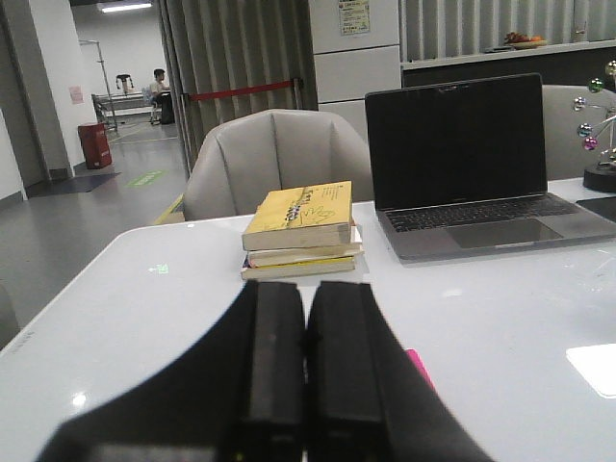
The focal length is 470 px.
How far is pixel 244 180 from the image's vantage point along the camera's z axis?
1159 millimetres

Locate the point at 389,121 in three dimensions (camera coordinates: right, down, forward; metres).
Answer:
(0.138, -0.150, 0.809)

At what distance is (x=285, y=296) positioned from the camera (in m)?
0.113

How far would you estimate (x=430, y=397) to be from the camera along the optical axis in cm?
7.9

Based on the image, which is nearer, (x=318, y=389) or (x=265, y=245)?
(x=318, y=389)

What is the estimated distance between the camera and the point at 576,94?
3.542 ft

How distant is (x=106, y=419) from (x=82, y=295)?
0.653 metres

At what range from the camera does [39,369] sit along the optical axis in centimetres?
48.5

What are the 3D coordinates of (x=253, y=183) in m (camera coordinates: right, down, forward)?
(-0.136, -0.065, 1.163)

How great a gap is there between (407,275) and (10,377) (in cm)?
44.8

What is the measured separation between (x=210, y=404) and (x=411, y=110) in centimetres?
78.4

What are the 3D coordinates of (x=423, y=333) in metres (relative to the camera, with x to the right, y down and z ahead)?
(0.114, 0.123, 0.471)

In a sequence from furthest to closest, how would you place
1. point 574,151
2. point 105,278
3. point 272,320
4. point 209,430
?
point 574,151
point 105,278
point 272,320
point 209,430

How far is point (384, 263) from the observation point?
0.640 m

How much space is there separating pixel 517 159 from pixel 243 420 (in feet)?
2.773

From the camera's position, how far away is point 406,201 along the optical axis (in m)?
0.830

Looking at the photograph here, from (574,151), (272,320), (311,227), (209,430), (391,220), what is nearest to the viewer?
(209,430)

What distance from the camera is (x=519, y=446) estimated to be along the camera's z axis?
0.331 meters

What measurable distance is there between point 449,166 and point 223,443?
807 mm

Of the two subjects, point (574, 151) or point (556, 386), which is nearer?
point (556, 386)

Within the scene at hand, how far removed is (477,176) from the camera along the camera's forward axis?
82.5 centimetres

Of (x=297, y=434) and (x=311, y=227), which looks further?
(x=311, y=227)

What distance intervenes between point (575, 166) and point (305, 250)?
0.749m
